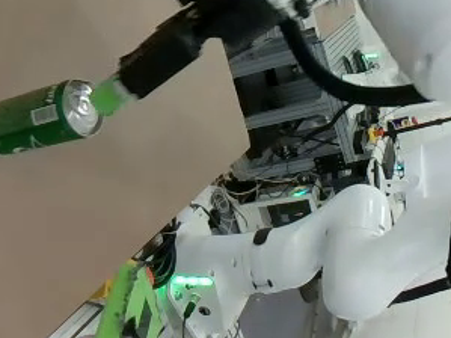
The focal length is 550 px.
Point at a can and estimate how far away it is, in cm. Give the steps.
Location: (32, 122)
Endpoints: (29, 92), (42, 147)
Apparent size = sqrt((42 - 29)**2 + (147 - 92)**2) = 57 px
Physical size ~ 5.0 cm
Distance from the camera = focal length * physical size / apparent size = 550 * 5.0 / 57 = 48.2 cm
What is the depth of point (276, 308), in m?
3.325
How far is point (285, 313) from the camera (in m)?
3.433
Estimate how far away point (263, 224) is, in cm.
309.4
